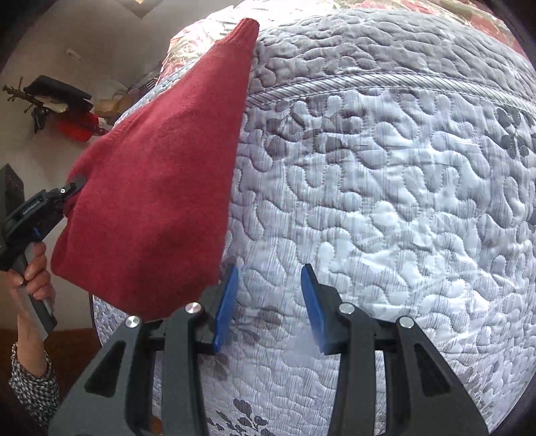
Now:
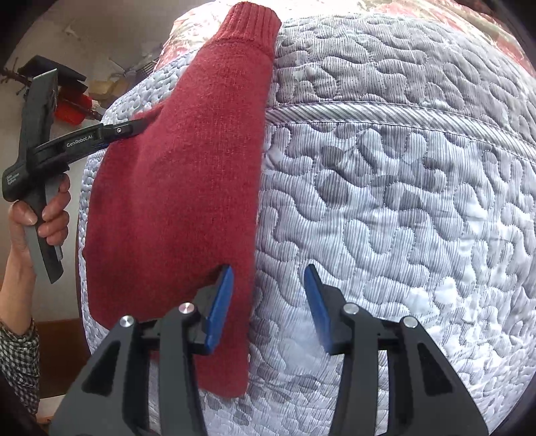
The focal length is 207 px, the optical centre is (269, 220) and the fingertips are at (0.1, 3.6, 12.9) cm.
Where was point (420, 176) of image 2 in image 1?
[339, 124]
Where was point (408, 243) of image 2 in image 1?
[336, 175]
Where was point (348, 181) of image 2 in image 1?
[286, 139]
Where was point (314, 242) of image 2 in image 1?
[265, 186]
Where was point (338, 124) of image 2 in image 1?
[277, 103]
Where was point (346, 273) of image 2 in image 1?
[291, 206]
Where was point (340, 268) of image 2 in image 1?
[285, 203]
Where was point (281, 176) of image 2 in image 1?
[242, 146]
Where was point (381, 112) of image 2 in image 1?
[305, 87]
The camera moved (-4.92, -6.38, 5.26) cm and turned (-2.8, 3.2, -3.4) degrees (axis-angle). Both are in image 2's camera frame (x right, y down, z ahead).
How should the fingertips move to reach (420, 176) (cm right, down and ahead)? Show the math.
In image 1: (339, 124)
Lens distortion: too large to triangulate
Estimated depth ~ 12.1 cm
Right of the camera ~ 11.2 cm
Down from the camera ~ -3.3 cm
From the fingertips = (right, down, depth) - fingertips = (11.2, -3.3, 12.1) - (0.1, 3.6, 12.9) = (11.1, -6.9, -0.8) cm
Between the fingers? no
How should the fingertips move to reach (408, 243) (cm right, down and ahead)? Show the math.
In image 1: (336, 175)
Lens distortion: too large to triangulate
Estimated depth ~ 12.8 cm
Right of the camera ~ 10.3 cm
Down from the camera ~ 1.7 cm
From the fingertips = (right, down, depth) - fingertips = (10.3, 1.7, 12.8) - (0.1, 3.6, 12.9) = (10.2, -1.9, -0.1) cm
Between the fingers? no
